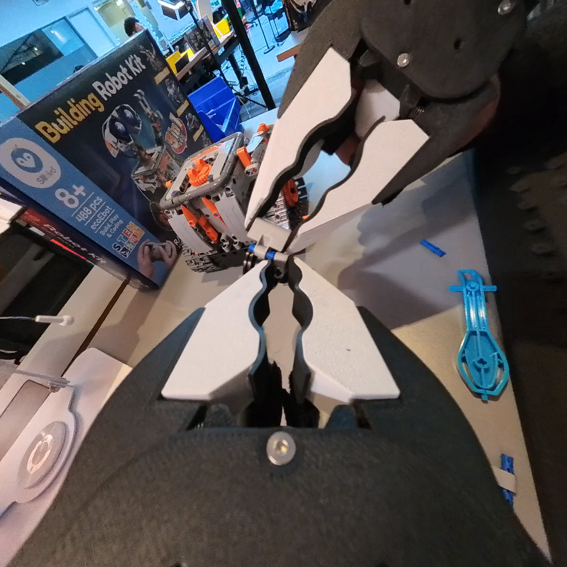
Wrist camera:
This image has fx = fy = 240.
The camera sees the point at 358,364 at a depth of 7.1 cm.
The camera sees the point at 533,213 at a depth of 18.1 cm.
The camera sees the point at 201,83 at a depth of 228.9 cm.
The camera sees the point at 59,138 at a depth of 26.1 cm.
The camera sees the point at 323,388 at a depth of 6.7 cm.
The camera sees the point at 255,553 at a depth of 3.7 cm.
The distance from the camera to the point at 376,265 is 23.7 cm.
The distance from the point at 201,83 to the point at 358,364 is 306.2 cm.
